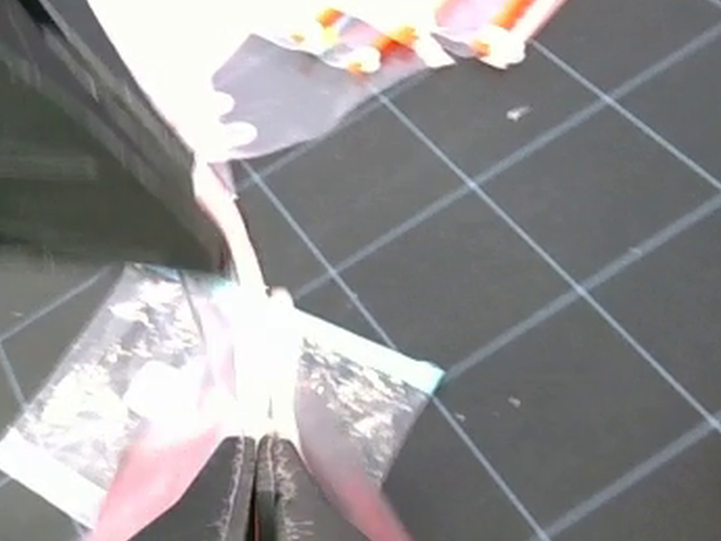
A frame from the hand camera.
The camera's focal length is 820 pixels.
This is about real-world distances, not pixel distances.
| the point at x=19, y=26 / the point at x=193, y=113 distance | 18 inches |
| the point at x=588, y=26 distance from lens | 24 inches |
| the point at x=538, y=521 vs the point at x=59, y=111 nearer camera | the point at x=59, y=111 |
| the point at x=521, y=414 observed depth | 18 inches |
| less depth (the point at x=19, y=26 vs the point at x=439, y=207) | the point at x=19, y=26 |
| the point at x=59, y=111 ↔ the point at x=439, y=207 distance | 15 inches |
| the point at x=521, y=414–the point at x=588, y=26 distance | 12 inches |
